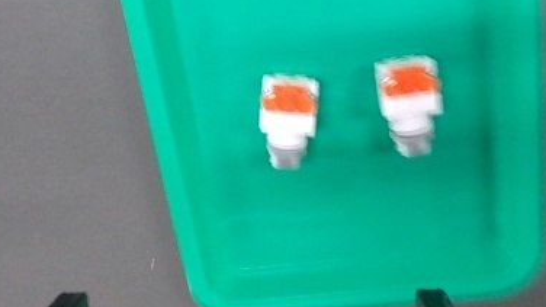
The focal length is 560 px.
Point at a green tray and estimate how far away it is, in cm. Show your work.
Position in the image: (147, 50)
Endpoints: (146, 107), (543, 40)
Size in pixels = sqrt((543 - 146)^2 + (107 - 40)^2) = 403 px
Actual size: about 26.6 cm
Distance = focal length * actual size / size in pixels = 560 * 26.6 / 403 = 37.0 cm
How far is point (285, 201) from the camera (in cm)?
43.4
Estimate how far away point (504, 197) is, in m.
0.412
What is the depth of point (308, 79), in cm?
39.8
